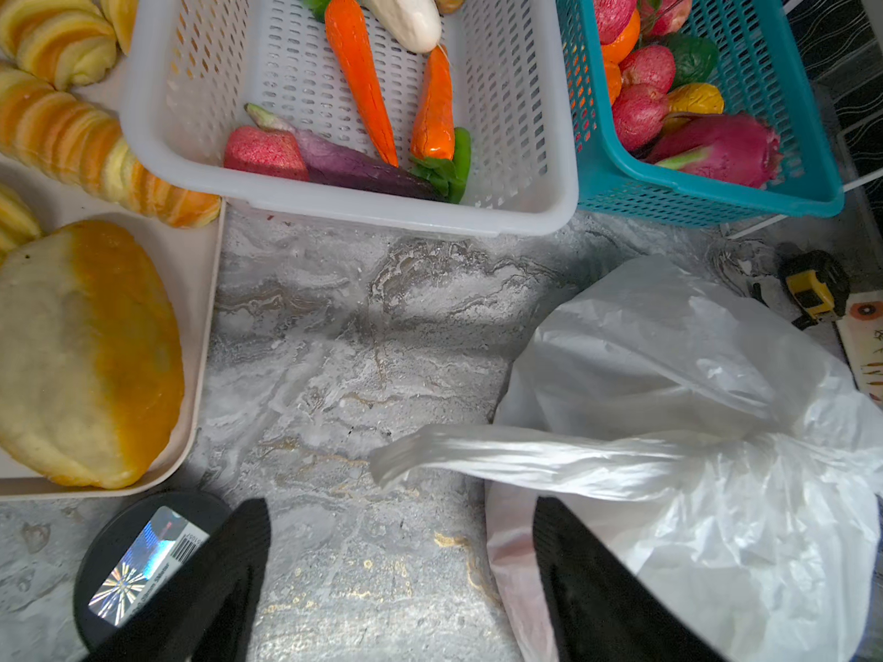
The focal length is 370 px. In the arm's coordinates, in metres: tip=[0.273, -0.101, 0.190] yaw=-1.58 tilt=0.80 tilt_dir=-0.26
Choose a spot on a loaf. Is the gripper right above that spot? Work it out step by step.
Loaf: pixel (55, 132)
Where the gripper would land: (335, 466)
Gap right in the picture: about -0.189 m
Gap up in the picture: about 0.191 m
Picture right, in the arm's axes = (cos(yaw), sin(yaw)) = (cos(-1.58), sin(-1.58)) = (-0.009, -1.000)
Picture up, in the arm's axes = (-sin(yaw), cos(yaw)) = (1.000, -0.009)
Move = gap right * picture right + gap up * picture up = -0.189 * (-0.009, -1.000) + 0.191 * (1.000, -0.009) = (0.193, 0.187) m
Goal = tip + move = (0.273, -0.101) + (0.193, 0.187) = (0.466, 0.086) m
Length of the move = sqrt(0.193^2 + 0.187^2) = 0.269 m
Lined up (within 0.02 m)? 0.269 >= 0.02, so no
